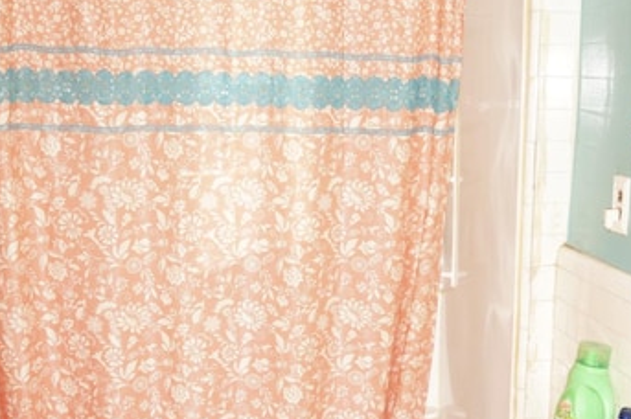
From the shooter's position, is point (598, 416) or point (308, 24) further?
point (308, 24)

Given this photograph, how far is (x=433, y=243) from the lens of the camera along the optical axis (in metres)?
2.57

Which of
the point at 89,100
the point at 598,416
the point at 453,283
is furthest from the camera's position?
the point at 453,283

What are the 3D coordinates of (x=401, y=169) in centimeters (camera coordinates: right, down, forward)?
(25, -12, 254)

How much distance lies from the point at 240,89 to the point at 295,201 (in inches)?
14.1

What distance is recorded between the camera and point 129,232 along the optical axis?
2.51 metres

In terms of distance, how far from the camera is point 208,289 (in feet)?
8.37

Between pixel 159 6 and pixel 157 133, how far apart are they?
1.14 ft

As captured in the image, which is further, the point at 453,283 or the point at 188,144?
the point at 453,283

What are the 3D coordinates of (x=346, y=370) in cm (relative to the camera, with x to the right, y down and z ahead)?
(10, 49, 262)

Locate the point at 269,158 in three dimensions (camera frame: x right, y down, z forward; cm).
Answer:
(-13, -15, 252)

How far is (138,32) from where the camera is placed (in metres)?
2.45

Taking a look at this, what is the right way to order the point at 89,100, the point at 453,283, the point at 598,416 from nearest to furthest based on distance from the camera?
1. the point at 598,416
2. the point at 89,100
3. the point at 453,283

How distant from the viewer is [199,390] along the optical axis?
8.51 ft

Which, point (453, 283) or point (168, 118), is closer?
point (168, 118)

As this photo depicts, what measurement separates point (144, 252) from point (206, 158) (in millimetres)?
325

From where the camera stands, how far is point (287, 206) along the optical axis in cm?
254

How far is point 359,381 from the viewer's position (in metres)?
2.63

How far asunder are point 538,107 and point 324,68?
613 mm

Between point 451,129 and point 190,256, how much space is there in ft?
2.77

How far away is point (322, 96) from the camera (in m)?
2.50

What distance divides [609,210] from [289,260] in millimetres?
929

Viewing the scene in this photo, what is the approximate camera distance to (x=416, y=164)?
2.54 m
